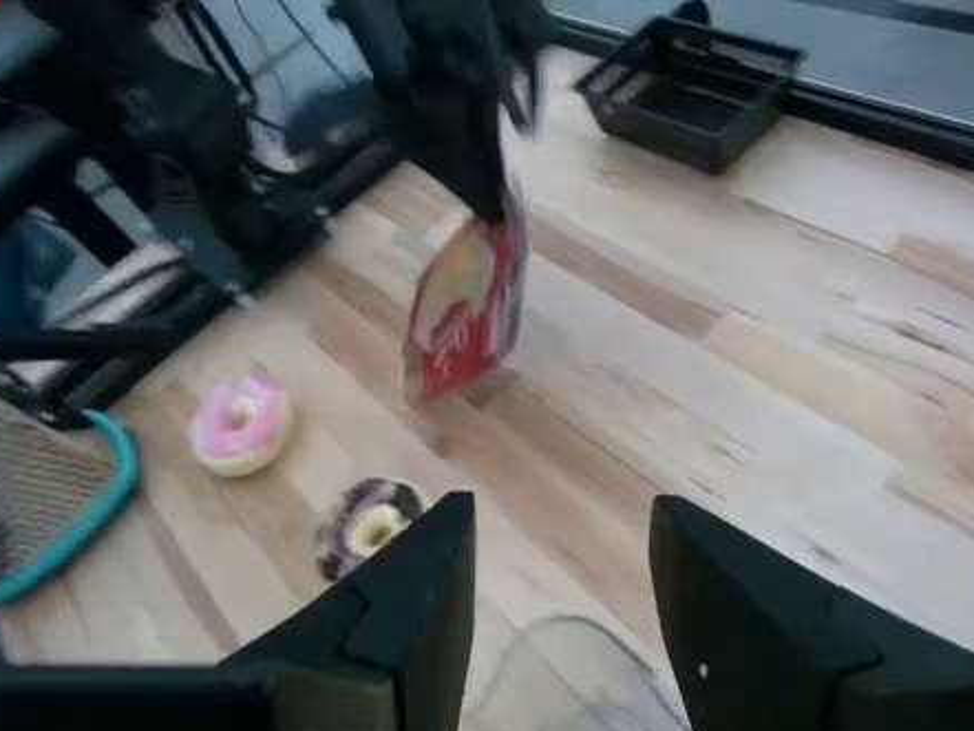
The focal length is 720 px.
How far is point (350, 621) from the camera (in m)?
0.066
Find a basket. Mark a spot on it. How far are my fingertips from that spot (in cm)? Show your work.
Where the fingertips would meet: at (568, 524), depth ≈ 10.9 cm
Basket: at (685, 89), depth ≈ 64.4 cm
Forward = object depth − fingertip depth = 64.4 − 10.9 = 53.5 cm
Right of the fingertips ≈ 15.8 cm
Down from the fingertips ≈ -29.9 cm
Distance = √(forward² + right² + down²) = √(53.5² + 15.8² + (-29.9)²) = 63.3 cm
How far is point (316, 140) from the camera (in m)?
0.350
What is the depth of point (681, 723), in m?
0.369
